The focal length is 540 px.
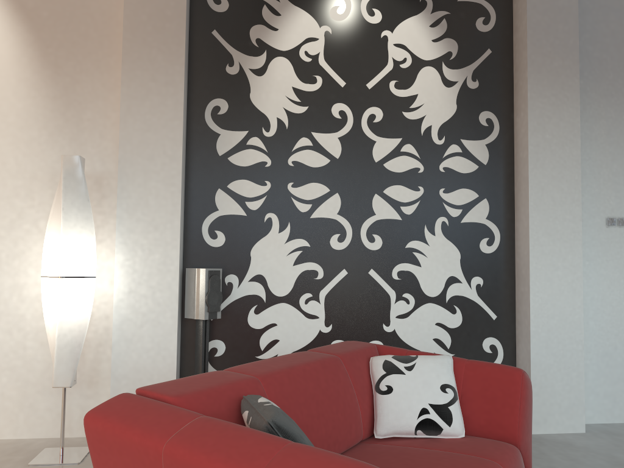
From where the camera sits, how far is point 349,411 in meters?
2.33

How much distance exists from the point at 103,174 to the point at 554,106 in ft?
10.5

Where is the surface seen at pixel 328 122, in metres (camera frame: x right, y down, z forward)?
(0.12, -0.80, 3.86)

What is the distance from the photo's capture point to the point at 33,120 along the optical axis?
11.8 ft

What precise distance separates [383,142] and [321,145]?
456 millimetres

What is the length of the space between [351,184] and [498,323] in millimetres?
1474

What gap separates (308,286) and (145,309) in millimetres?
1090

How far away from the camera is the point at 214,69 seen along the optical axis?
378 cm

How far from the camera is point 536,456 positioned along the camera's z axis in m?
3.28

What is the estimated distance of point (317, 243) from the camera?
3.80 m

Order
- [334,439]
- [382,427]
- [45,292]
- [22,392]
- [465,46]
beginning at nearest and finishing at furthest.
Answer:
1. [334,439]
2. [382,427]
3. [45,292]
4. [22,392]
5. [465,46]

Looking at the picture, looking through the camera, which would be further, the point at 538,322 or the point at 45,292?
the point at 538,322

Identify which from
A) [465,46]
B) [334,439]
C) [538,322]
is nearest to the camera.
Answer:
[334,439]

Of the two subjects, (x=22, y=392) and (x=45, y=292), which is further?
(x=22, y=392)

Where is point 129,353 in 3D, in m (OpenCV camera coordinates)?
(-1.15, 0.75, 3.41)

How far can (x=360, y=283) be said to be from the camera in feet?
12.6

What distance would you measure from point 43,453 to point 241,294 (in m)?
1.51

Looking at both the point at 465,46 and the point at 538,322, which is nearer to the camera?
the point at 538,322

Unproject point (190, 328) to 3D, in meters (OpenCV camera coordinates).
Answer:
(-0.82, 0.64, 3.66)

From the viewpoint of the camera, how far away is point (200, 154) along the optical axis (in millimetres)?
3735

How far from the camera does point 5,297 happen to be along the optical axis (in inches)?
139

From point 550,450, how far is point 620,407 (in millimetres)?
1024

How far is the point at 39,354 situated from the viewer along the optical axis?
3.53 meters
